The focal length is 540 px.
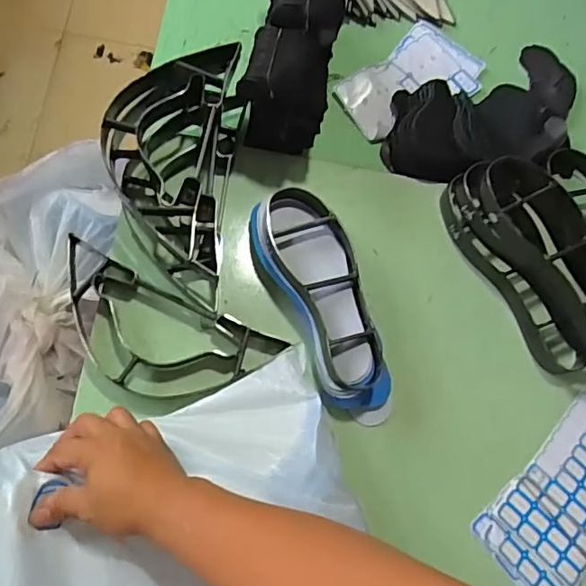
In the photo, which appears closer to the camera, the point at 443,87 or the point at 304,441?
the point at 304,441

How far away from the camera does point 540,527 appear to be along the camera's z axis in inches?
24.06

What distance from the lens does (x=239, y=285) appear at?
25.38 inches

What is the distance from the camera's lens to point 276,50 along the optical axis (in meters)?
0.576

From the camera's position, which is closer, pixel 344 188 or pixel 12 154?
pixel 344 188

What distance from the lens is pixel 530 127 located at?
0.734m

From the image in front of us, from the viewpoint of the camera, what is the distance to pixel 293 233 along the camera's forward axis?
2.042 ft

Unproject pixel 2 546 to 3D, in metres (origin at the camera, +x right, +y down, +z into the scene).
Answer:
(-0.204, 0.178, 0.377)

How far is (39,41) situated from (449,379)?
146.2cm

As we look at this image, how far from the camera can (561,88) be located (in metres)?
0.762

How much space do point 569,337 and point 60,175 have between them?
0.751m

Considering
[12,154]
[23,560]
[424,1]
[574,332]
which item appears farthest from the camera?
[12,154]

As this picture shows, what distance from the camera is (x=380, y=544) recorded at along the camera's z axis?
0.314 metres

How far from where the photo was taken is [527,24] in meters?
0.791

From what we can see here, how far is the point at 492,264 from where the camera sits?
0.674 meters

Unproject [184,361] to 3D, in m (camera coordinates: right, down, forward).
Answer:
(-0.123, 0.078, 0.611)

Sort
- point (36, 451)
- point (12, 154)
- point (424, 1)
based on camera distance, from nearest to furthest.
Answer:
point (36, 451) < point (424, 1) < point (12, 154)

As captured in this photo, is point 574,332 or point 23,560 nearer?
point 23,560

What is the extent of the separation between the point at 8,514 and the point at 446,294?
513mm

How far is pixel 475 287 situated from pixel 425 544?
1.010ft

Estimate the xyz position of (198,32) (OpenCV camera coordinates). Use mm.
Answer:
(-128, -354, 732)

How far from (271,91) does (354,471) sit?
429mm

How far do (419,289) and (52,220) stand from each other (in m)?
0.533
